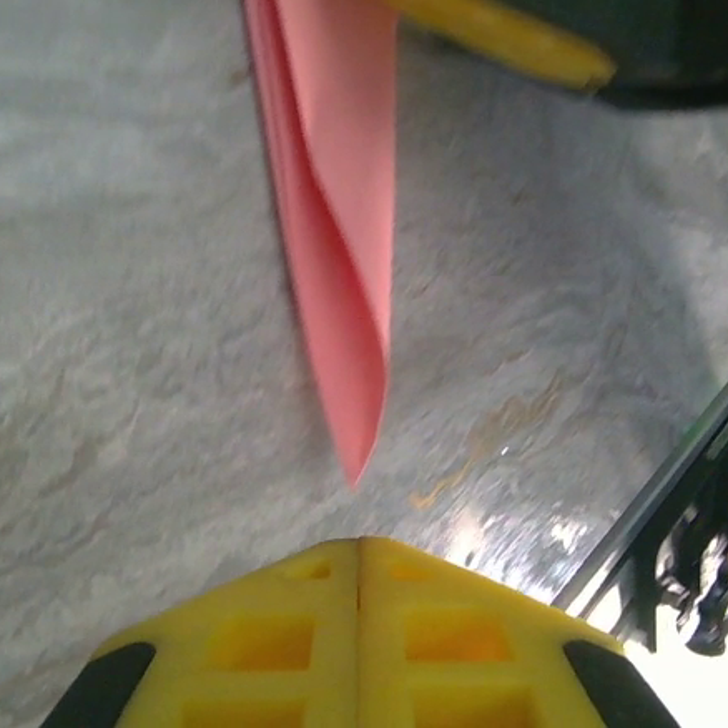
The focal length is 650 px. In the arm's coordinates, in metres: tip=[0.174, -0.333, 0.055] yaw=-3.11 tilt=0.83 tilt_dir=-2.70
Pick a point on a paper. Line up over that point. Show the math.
Paper: at (321, 34)
Where the gripper would land: (195, 492)
Error right in the picture ≈ 0.029 m
Error up in the picture ≈ 0.087 m
Picture right, in the arm's axes = (cos(yaw), sin(yaw)) = (cos(-3.11), sin(-3.11)) = (-1.000, -0.032)
Picture up, in the arm's axes = (-sin(yaw), cos(yaw)) = (0.032, -1.000)
Move = error right · picture right + error up · picture up = 0.029 · (-1.000, -0.032) + 0.087 · (0.032, -1.000) = (-0.026, -0.088) m
Goal = tip + move = (0.174, -0.333) + (-0.026, -0.088) = (0.148, -0.421) m
Length of the move = √((-0.026)² + (-0.088)²) = 0.092 m
Lined up before the move (within 0.02 m)? 0.092 ≥ 0.02, so no
